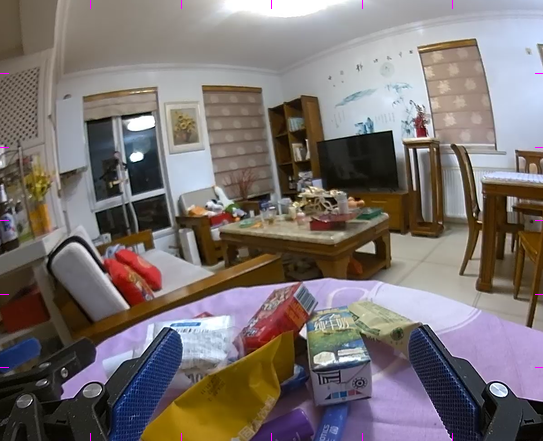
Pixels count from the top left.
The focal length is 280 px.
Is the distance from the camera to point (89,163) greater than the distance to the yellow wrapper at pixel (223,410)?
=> Yes.
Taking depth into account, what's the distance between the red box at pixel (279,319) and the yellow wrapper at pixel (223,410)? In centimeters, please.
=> Around 11 centimetres.
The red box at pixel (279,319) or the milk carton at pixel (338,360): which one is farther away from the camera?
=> The red box.
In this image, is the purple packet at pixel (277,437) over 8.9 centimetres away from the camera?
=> Yes.
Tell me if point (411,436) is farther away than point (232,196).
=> No.
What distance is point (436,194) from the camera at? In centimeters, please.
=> Around 288 centimetres.
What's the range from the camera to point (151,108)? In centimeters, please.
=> Around 354 centimetres.
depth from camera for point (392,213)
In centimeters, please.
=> Around 322 centimetres.
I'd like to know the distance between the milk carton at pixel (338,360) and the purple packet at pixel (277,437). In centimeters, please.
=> Around 8 centimetres.
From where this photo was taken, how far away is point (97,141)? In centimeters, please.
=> Around 315 centimetres.
